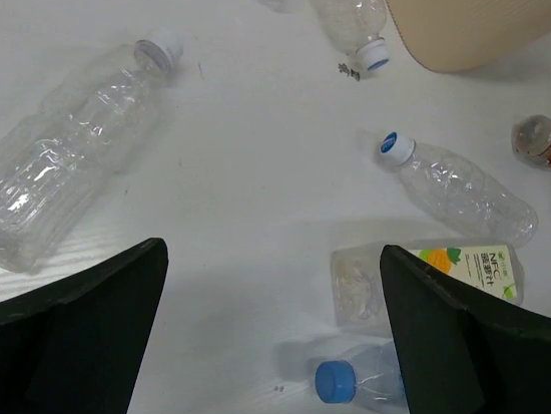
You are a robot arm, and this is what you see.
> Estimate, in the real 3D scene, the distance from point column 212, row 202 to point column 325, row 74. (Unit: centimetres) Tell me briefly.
Point column 212, row 202 and point column 325, row 74 are 19.4 cm apart.
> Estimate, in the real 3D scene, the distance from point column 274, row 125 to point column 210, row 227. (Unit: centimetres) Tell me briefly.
Point column 274, row 125 and point column 210, row 227 are 12.1 cm apart.
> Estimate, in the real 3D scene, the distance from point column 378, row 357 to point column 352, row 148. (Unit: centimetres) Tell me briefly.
Point column 378, row 357 and point column 352, row 148 are 21.6 cm apart.
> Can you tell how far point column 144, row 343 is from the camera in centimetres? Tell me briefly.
The camera is separated from point column 144, row 343 by 13.1 cm.
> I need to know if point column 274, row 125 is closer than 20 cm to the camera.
No
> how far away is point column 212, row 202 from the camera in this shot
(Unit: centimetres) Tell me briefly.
In camera coordinates, point column 212, row 202 has a depth of 34.8 cm.
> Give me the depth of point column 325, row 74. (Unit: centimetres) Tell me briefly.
Along the camera's viewing axis, point column 325, row 74 is 42.6 cm out.
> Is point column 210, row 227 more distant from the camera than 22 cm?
Yes
